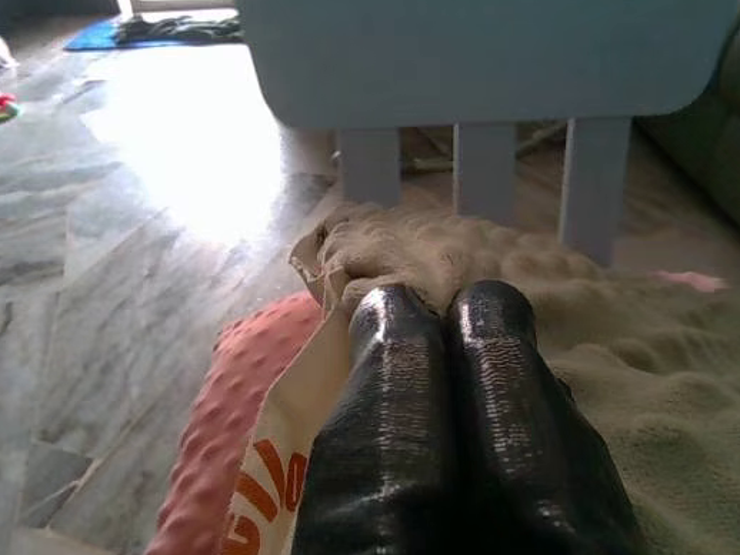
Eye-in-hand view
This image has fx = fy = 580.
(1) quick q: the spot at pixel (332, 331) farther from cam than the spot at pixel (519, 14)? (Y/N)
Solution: N.
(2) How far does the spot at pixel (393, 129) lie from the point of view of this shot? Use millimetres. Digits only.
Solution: 435
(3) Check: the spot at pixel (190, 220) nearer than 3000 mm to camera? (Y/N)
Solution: Y.
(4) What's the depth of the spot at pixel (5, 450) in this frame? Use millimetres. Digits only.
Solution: 807
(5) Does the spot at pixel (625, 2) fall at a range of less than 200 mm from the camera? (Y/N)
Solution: N.
